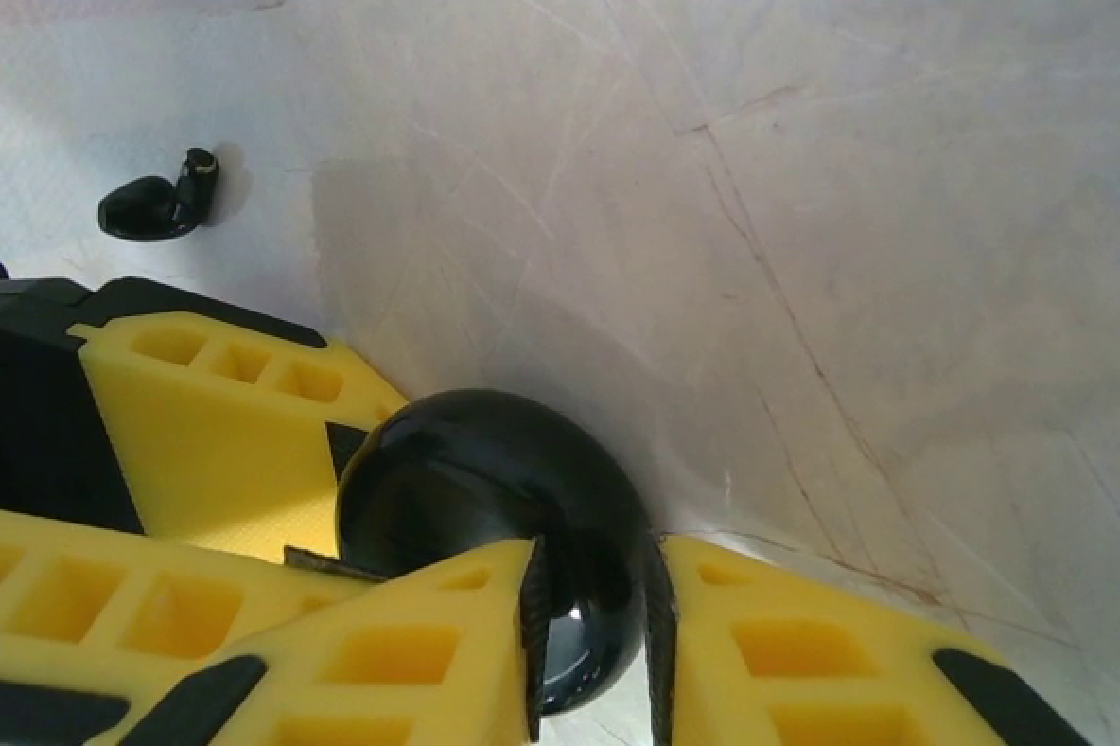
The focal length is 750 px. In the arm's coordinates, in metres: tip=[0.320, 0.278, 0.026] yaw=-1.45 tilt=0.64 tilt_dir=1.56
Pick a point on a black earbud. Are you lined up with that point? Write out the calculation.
Black earbud: pixel (150, 207)
Spot straight below the gripper: (593, 574)
Offset right in the image ≈ -0.121 m
Offset up in the image ≈ 0.028 m
Image right, in the arm's axes = (cos(yaw), sin(yaw)) = (cos(-1.45), sin(-1.45)) = (0.121, -0.993)
Image up, in the arm's axes = (-sin(yaw), cos(yaw)) = (0.993, 0.121)
Move = offset right · image right + offset up · image up = -0.121 · (0.121, -0.993) + 0.028 · (0.993, 0.121) = (0.013, 0.124) m
New position = tip + move = (0.320, 0.278) + (0.013, 0.124) = (0.333, 0.402) m
Distance to move = √(0.013² + 0.124²) = 0.125 m
Lined up (within 0.02 m)? 0.125 ≥ 0.02, so no
